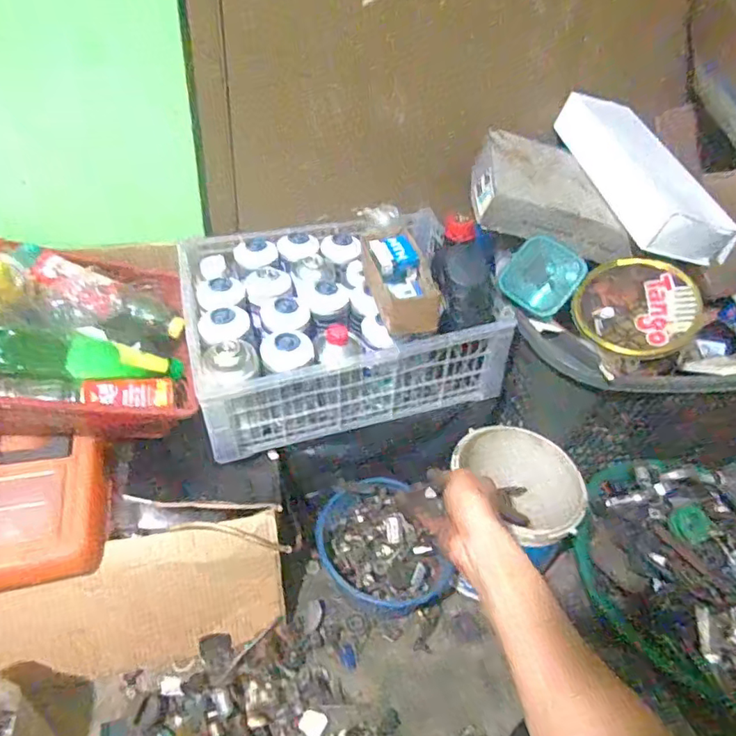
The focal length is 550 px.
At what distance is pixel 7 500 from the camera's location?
62.3cm

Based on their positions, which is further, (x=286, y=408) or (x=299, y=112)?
(x=299, y=112)

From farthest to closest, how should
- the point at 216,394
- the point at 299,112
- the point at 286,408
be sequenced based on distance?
1. the point at 299,112
2. the point at 286,408
3. the point at 216,394

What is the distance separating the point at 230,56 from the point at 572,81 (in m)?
0.518

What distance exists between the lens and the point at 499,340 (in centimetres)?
73.6

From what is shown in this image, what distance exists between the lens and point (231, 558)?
0.696 metres

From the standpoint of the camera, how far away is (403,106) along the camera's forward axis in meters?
0.873

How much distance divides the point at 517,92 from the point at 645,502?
652 millimetres

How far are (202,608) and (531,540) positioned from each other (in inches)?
16.96

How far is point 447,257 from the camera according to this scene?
69.9 centimetres

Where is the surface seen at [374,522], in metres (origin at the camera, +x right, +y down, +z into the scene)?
(0.010, 0.224, 0.795)

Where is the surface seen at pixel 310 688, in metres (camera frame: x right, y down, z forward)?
(-0.073, 0.405, 0.690)

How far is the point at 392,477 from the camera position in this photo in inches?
32.45

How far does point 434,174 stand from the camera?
3.050 feet

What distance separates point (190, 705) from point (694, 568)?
2.121 feet

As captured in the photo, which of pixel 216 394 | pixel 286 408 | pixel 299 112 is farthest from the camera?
pixel 299 112

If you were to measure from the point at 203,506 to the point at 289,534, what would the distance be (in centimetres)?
14.2

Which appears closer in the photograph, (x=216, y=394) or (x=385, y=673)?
(x=216, y=394)

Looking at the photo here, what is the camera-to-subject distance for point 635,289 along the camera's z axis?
703 mm

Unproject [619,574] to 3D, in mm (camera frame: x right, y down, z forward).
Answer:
(332, 272, 720)

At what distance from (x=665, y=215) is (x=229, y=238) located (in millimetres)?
608

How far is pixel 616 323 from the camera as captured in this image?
2.265 ft
